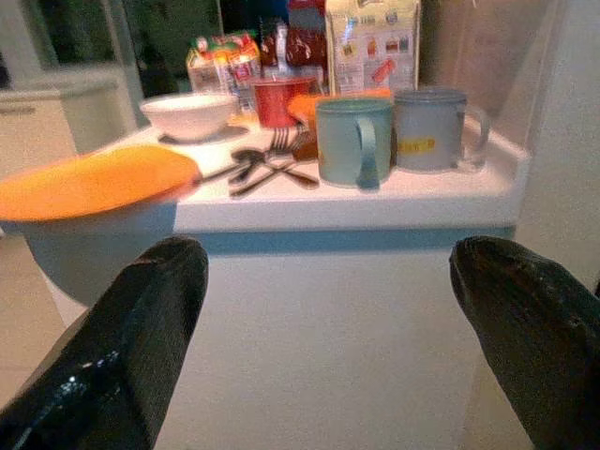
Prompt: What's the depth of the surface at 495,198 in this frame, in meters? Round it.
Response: 0.35 meters

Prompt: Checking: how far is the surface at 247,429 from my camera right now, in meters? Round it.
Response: 0.58 meters

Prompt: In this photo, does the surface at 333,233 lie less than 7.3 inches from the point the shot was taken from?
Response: No

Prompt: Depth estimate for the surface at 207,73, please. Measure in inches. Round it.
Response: 30 inches

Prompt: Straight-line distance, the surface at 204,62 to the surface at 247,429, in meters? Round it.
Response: 0.66 meters

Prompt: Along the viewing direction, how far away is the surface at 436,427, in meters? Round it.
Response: 0.52 meters

